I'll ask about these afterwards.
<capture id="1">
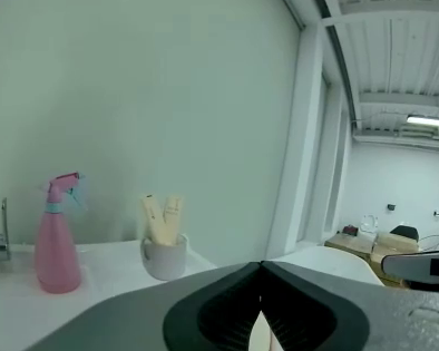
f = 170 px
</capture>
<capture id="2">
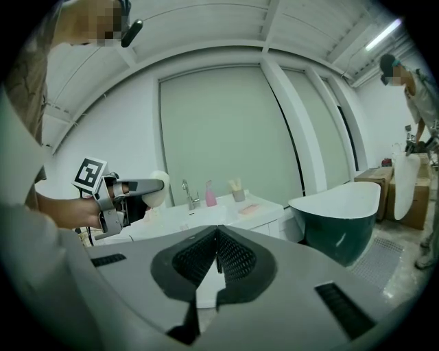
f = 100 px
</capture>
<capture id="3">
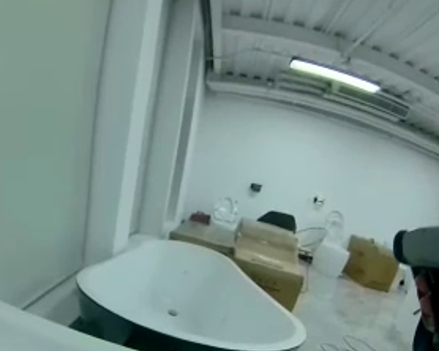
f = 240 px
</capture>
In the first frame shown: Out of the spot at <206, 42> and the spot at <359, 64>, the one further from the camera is the spot at <359, 64>.
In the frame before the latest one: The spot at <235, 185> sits eighty-eight centimetres from the camera.
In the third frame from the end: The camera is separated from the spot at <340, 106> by one hundred seventy-nine centimetres.
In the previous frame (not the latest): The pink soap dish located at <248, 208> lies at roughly sixty centimetres from the camera.
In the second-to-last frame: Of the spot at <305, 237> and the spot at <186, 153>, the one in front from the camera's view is the spot at <305, 237>.
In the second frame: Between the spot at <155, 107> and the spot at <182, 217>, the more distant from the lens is the spot at <155, 107>.
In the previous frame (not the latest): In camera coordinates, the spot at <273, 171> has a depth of one hundred ten centimetres.
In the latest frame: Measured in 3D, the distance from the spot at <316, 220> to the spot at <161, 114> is three hundred forty-six centimetres.
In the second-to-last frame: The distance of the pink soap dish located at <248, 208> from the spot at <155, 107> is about one hundred fifty-one centimetres.
